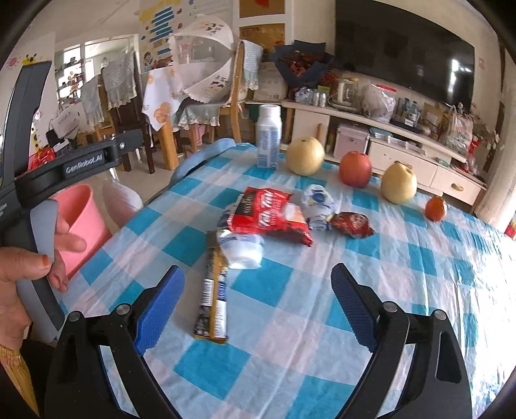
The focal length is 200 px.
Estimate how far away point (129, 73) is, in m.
0.781
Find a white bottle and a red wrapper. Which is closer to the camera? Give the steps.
White bottle: pixel (269, 120), depth ≈ 36.0 cm
Red wrapper: pixel (353, 224), depth ≈ 25.7 cm
Compare the depths: 25.7 < 36.0
Closer to the camera: red wrapper
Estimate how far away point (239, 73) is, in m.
1.073
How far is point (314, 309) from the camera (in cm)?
18.9
